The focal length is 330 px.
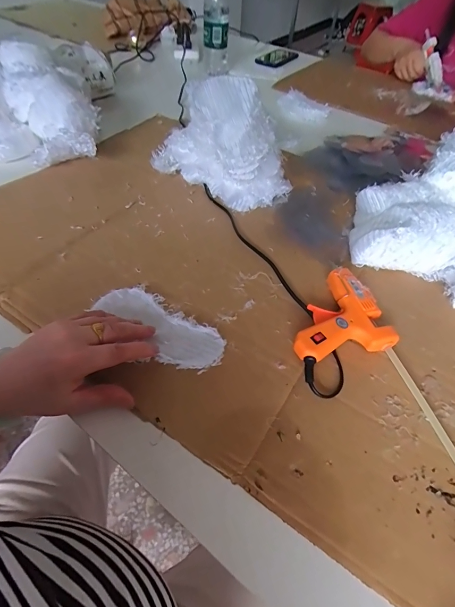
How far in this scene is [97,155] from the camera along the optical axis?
1.948 feet

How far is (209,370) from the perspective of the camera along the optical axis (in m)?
0.340

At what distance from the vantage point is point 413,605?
0.780 feet

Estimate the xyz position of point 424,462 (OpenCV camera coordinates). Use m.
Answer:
(0.178, 0.143, 0.296)

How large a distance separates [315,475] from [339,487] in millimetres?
21

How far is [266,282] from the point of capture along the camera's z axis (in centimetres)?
42.7

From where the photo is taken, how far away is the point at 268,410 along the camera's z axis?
0.319 metres

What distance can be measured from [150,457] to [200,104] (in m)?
0.461

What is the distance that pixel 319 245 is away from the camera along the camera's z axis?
0.488 meters

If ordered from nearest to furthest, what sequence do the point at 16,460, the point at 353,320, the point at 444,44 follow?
the point at 353,320
the point at 16,460
the point at 444,44

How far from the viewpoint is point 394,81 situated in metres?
1.024

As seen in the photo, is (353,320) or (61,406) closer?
(61,406)

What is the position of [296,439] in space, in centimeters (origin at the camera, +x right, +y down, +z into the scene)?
(6.4, 12.6, 30.4)

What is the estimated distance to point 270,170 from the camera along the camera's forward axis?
0.498 m

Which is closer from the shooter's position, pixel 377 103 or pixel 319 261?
pixel 319 261

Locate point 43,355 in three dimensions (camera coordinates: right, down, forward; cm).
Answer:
(-16.1, 4.6, 28.8)

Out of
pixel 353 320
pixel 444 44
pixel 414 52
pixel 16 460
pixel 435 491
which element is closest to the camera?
pixel 435 491

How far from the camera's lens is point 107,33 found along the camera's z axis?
132.6cm

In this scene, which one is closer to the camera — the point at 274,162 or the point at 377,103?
the point at 274,162

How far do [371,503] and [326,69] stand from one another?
121.4 centimetres

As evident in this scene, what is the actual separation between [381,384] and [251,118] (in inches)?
15.45

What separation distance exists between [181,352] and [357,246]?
268mm

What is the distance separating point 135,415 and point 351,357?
9.10 inches
